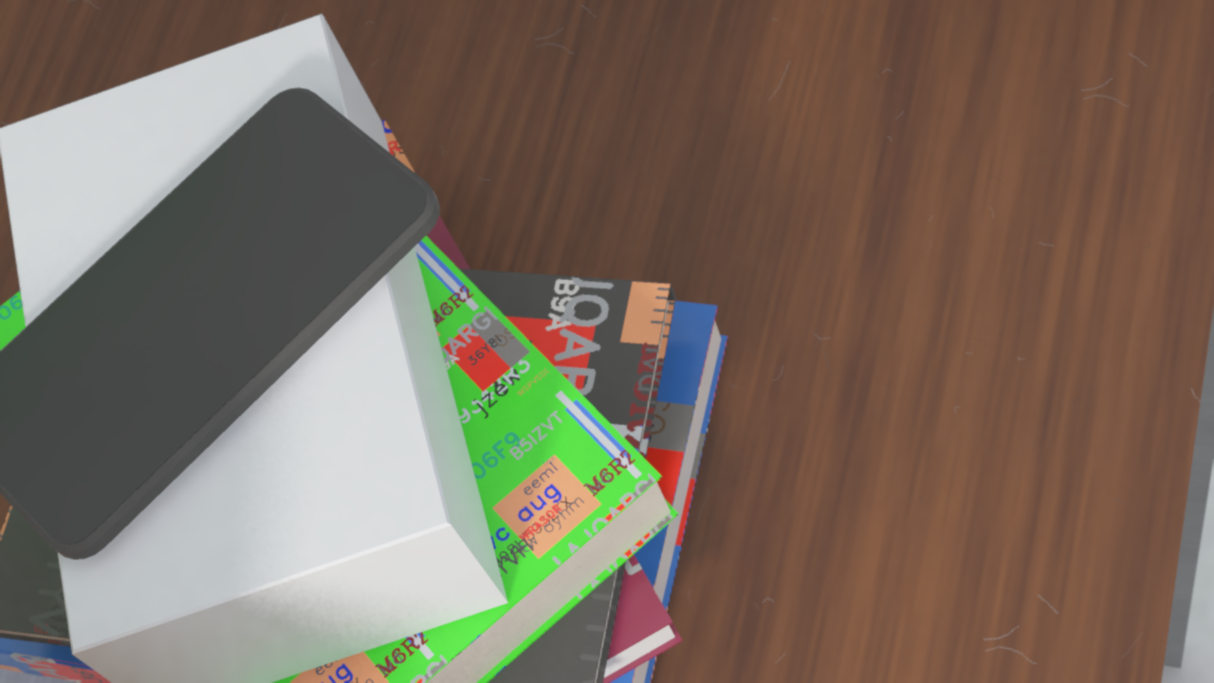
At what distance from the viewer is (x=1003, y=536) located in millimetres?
656

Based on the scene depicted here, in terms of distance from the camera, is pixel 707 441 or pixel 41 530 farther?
pixel 707 441

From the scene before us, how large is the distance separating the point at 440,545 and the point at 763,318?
206 millimetres

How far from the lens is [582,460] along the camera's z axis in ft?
1.98

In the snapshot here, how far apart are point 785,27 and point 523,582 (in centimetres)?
27.5

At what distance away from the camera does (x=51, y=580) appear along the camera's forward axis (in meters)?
0.66

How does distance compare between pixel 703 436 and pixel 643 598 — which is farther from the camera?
pixel 703 436

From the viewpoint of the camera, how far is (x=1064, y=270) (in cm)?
69.5

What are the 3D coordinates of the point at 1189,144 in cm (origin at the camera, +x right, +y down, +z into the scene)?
(20.5, -6.9, 70.7)

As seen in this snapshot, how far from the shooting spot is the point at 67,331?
57.5 centimetres

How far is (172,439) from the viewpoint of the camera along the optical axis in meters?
0.55

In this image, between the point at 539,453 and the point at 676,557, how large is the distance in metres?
0.09

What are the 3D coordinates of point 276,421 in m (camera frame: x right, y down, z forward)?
(-0.092, 0.022, 0.557)

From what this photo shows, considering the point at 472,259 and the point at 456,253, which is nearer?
the point at 456,253

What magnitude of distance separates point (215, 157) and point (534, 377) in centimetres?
11.7

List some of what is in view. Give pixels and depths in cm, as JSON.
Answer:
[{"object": "phone", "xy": [197, 316], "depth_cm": 56.8}]

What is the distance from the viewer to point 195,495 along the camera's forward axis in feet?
1.81

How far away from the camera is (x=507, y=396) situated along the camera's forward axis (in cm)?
61.8
